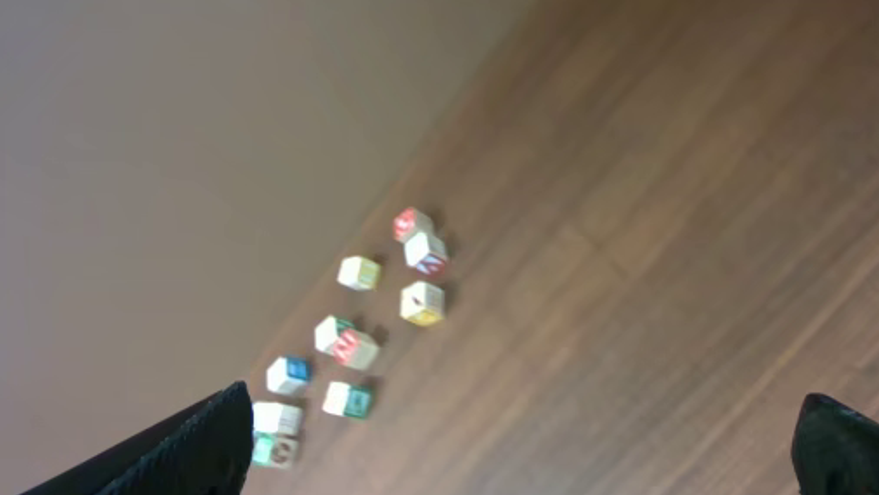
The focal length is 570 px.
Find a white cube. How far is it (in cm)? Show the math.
Pixel: (421, 296)
Opposite edges: (422, 282), (422, 325)
Apparent size = 325 - 282 = 43 px
True size ~ 4.3 cm
Depth = focal length * true size / apparent size = 570 * 4.3 / 43 = 57.0 cm
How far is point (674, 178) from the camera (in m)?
0.46
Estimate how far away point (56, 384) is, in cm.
64.5
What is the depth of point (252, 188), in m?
0.65
